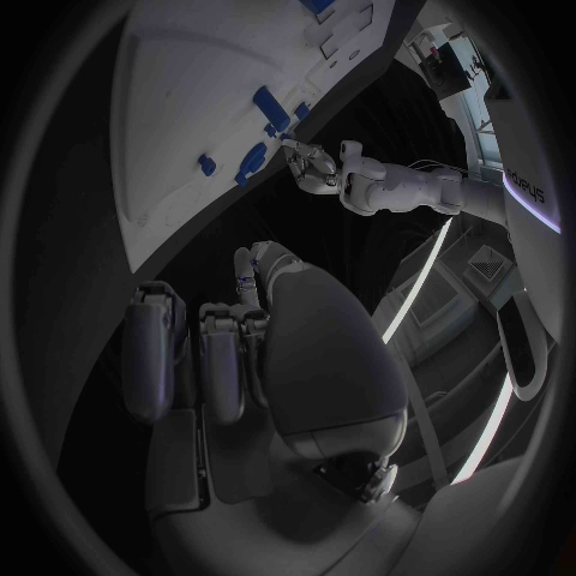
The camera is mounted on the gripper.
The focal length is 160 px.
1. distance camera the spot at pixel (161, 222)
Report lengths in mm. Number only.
157
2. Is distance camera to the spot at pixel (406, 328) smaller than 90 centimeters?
No
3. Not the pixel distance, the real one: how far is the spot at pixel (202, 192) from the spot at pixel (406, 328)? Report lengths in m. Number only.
2.328
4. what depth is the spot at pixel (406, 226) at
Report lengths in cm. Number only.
99.4
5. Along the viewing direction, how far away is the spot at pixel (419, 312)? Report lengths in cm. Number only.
164.7
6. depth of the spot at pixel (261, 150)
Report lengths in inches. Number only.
9.7
